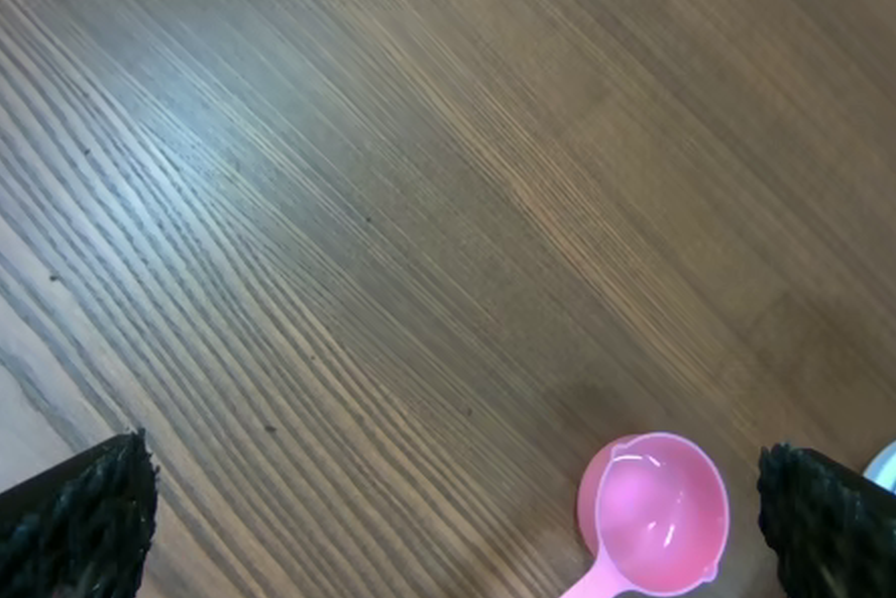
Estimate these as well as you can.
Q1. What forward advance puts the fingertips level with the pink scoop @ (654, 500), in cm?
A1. 17.7 cm

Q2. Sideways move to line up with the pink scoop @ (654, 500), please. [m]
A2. 0.095 m to the right

